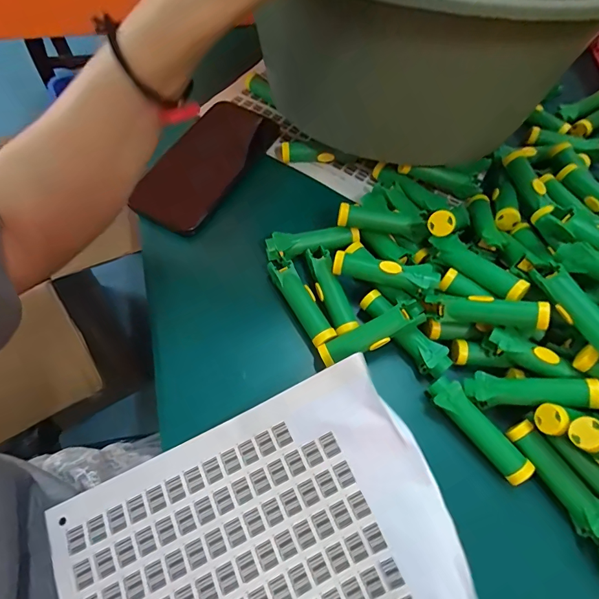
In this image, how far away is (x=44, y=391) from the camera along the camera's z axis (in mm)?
545

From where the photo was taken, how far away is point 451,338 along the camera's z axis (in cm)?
31.0

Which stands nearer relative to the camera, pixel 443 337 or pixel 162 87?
pixel 162 87

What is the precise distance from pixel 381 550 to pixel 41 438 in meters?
0.502

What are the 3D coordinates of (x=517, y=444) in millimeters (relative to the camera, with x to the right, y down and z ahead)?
(150, 99, 271)

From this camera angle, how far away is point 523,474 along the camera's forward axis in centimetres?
25.9

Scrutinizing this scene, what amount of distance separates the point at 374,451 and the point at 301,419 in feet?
0.170

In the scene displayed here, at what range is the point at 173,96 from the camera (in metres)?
0.233

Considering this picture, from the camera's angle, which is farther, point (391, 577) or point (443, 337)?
point (443, 337)

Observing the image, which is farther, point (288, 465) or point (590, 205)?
point (590, 205)

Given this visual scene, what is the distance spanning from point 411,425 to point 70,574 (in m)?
0.243

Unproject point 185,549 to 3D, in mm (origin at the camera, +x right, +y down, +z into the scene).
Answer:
(-71, 156, 248)

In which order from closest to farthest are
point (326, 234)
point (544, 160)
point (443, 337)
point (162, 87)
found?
point (162, 87) < point (443, 337) < point (326, 234) < point (544, 160)

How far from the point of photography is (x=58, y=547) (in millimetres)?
249

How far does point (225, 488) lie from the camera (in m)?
0.263

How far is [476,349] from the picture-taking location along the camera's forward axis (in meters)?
0.298

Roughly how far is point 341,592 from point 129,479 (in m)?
0.152

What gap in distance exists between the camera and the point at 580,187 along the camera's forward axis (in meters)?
0.354

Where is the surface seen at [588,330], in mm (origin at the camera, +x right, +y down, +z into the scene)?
(197, 21, 269)

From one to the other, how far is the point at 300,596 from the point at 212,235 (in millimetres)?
275

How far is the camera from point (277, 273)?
0.320m

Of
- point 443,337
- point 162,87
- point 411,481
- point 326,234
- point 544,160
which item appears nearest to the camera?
point 162,87

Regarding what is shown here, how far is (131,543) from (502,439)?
0.823 feet
